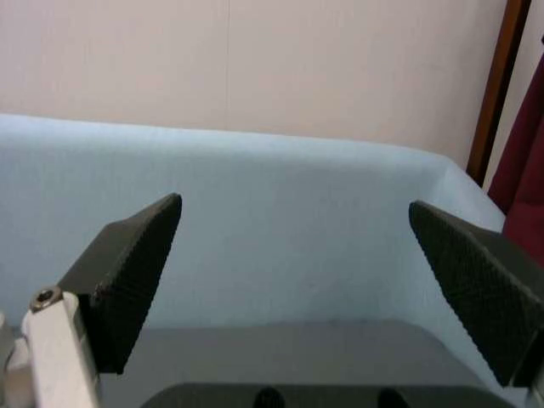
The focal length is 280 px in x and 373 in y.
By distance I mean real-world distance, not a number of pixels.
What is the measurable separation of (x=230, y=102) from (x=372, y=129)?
273 millimetres

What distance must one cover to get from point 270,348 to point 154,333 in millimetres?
169

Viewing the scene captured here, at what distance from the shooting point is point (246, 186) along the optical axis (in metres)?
0.358

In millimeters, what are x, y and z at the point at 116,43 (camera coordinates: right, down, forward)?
(-248, -195, 442)

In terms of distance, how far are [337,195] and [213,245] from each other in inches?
6.83

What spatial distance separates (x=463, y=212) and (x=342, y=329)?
0.712 ft

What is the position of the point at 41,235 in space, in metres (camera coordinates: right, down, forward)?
(-0.280, 0.027, 0.335)

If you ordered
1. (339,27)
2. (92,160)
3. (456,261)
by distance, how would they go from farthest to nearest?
(339,27)
(92,160)
(456,261)

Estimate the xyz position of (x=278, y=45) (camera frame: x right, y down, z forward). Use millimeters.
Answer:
(15, -209, 479)

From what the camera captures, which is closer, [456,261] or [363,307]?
[456,261]

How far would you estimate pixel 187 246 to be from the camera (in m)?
0.363

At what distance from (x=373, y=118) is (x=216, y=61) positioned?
0.302 meters

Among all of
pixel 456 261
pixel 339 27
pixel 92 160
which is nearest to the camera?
pixel 456 261

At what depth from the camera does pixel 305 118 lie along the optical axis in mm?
510

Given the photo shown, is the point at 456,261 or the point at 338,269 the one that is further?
the point at 338,269

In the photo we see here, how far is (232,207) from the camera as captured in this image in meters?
0.360

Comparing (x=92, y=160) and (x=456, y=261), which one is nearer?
(x=456, y=261)

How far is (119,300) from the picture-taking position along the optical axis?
0.077 metres

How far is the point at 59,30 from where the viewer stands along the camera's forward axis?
0.426 meters

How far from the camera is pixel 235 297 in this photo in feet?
1.278

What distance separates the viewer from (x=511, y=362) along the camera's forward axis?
75 mm

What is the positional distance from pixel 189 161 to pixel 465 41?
1.803 ft

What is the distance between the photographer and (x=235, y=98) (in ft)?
1.591
